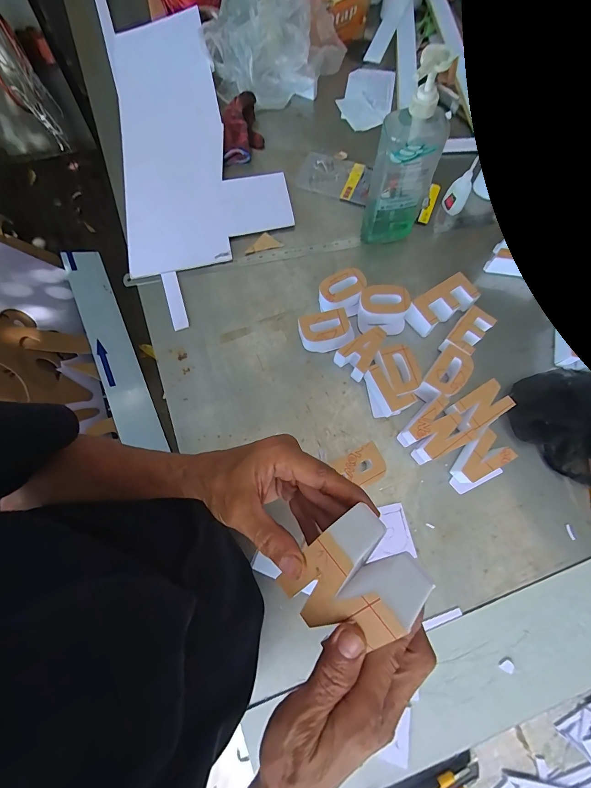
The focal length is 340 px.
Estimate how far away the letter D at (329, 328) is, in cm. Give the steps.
Edges: (300, 337), (351, 326)
Physical size: about 9.3 cm
Size in pixels = sqrt((351 - 300)^2 + (337 - 326)^2) = 52 px
Distance from the camera = focal length * physical size / size in pixels = 340 * 9.3 / 52 = 60.8 cm
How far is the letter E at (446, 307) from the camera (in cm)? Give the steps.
Edges: (409, 325), (472, 284)
Physical size: about 13.4 cm
Size in pixels = sqrt((472 - 409)^2 + (325 - 284)^2) = 75 px
Distance from the camera = focal length * physical size / size in pixels = 340 * 13.4 / 75 = 60.7 cm
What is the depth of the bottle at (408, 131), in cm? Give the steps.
Edges: (434, 44), (390, 242)
Physical size: about 32.4 cm
Size in pixels = sqrt((434 - 390)^2 + (242 - 44)^2) = 203 px
Distance from the camera = focal length * physical size / size in pixels = 340 * 32.4 / 203 = 54.3 cm
